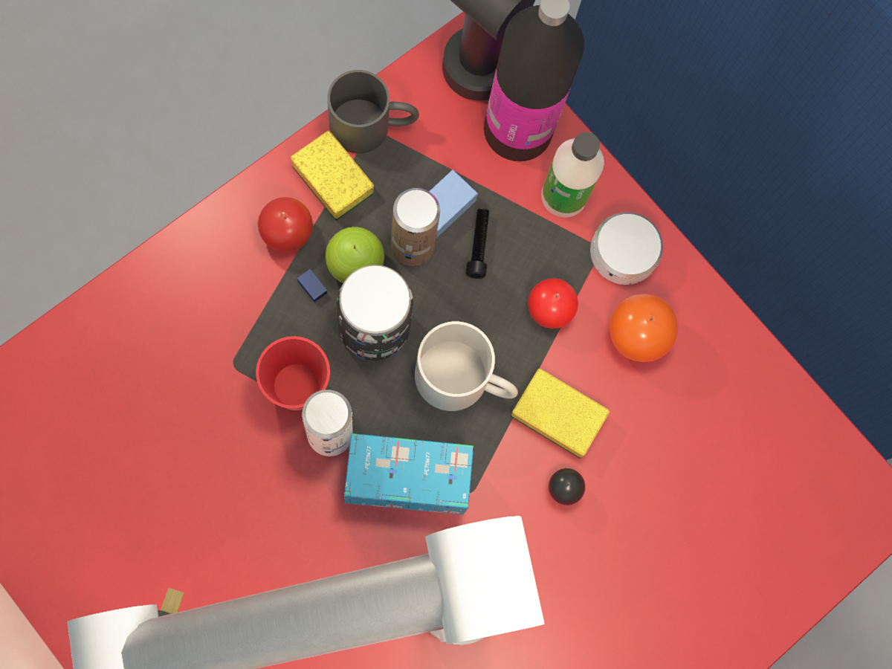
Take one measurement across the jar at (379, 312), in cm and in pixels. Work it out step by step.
True size: about 8.2 cm
Edge pixels: (337, 312), (412, 312)
Size in pixels = 412 - 337 = 75 px
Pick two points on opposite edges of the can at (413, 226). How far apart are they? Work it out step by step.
True size: about 5.1 cm
Edge pixels: (392, 225), (437, 228)
Size in pixels = sqrt((437 - 392)^2 + (228 - 225)^2) = 45 px
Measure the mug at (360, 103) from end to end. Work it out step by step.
True size: about 9.1 cm
Edge pixels: (338, 76), (386, 136)
Size in pixels = sqrt((386 - 338)^2 + (136 - 76)^2) = 77 px
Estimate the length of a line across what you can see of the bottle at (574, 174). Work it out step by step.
True size: about 5.6 cm
Edge pixels: (551, 164), (595, 184)
Size in pixels = sqrt((595 - 551)^2 + (184 - 164)^2) = 48 px
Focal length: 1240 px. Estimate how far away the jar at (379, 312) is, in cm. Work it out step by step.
Depth = focal length * true size / size in pixels = 1240 * 8.2 / 75 = 135.6 cm
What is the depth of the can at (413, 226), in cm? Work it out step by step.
Depth = focal length * true size / size in pixels = 1240 * 5.1 / 45 = 140.5 cm
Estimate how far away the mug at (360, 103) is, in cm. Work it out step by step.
Depth = focal length * true size / size in pixels = 1240 * 9.1 / 77 = 146.5 cm
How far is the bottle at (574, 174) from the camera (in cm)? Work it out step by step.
Depth = focal length * true size / size in pixels = 1240 * 5.6 / 48 = 144.7 cm
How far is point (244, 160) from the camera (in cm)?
228.4
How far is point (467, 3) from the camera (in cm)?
139.1
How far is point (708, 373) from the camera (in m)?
1.51
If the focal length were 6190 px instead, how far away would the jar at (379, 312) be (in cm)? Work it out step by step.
Depth = focal length * true size / size in pixels = 6190 * 8.2 / 75 = 676.8 cm
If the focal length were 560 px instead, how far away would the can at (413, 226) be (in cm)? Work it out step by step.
Depth = focal length * true size / size in pixels = 560 * 5.1 / 45 = 63.5 cm
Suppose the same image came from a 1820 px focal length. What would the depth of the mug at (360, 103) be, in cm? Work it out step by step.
Depth = focal length * true size / size in pixels = 1820 * 9.1 / 77 = 215.1 cm
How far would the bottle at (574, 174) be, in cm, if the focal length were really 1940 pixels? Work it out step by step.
Depth = focal length * true size / size in pixels = 1940 * 5.6 / 48 = 226.3 cm
